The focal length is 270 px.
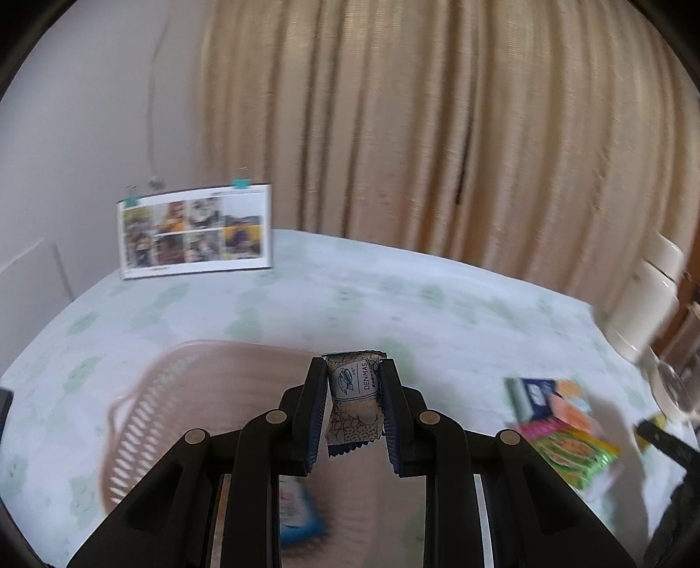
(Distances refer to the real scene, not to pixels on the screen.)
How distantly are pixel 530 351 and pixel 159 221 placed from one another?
2.011 feet

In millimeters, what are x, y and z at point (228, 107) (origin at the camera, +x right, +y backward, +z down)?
(-481, -785, -744)

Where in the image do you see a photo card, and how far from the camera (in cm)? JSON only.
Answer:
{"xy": [194, 231], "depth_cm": 38.0}

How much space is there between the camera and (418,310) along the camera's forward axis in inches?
14.85

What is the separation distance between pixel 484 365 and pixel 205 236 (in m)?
0.45

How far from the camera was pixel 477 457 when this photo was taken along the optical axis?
0.06 meters

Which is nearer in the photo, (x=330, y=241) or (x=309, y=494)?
(x=309, y=494)

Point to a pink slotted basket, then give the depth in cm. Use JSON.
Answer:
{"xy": [174, 414], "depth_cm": 16.2}

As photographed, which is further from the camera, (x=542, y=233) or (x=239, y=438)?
(x=542, y=233)

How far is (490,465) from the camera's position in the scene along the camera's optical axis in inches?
2.37

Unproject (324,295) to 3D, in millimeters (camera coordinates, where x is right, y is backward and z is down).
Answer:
(-37, -387, -2)

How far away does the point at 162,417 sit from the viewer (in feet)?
0.49

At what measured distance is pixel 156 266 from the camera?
37.2 centimetres

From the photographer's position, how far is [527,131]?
0.63 metres

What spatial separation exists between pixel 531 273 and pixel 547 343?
1.973 feet

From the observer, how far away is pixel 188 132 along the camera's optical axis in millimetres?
809

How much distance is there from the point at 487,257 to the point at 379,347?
0.66 m

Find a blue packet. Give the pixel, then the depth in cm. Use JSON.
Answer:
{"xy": [302, 515], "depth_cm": 12.6}

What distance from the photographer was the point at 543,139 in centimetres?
61.5

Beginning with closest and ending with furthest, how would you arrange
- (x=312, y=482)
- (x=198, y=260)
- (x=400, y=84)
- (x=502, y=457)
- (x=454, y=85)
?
(x=502, y=457) < (x=312, y=482) < (x=198, y=260) < (x=454, y=85) < (x=400, y=84)
